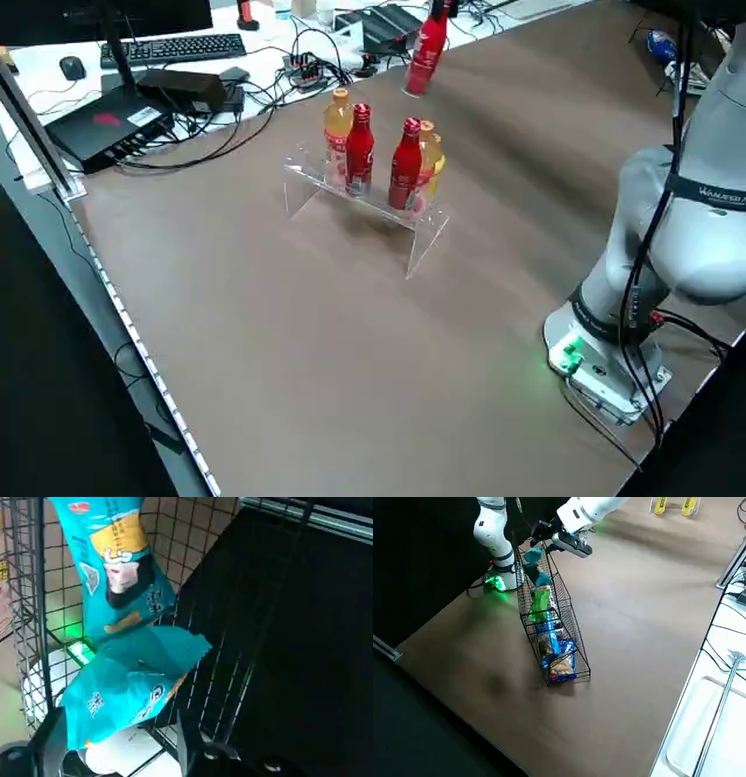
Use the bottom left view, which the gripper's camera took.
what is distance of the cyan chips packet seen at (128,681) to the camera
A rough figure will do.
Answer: 16 centimeters.
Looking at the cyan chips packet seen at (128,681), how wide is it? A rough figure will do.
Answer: 5 centimeters.
